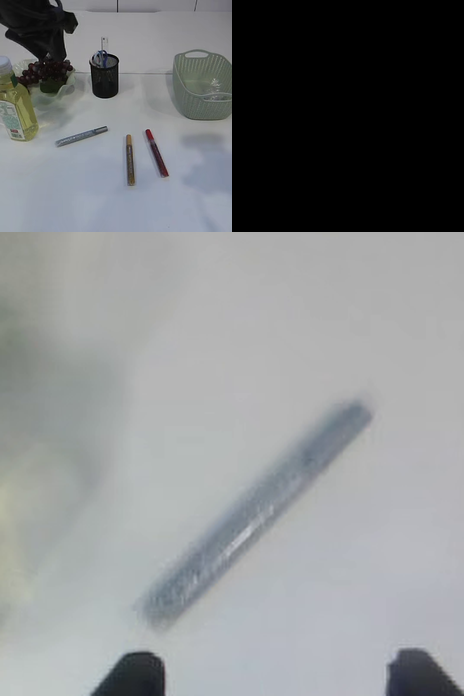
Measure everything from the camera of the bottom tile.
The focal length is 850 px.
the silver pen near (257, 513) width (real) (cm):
1.8
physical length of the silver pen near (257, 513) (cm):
12.9
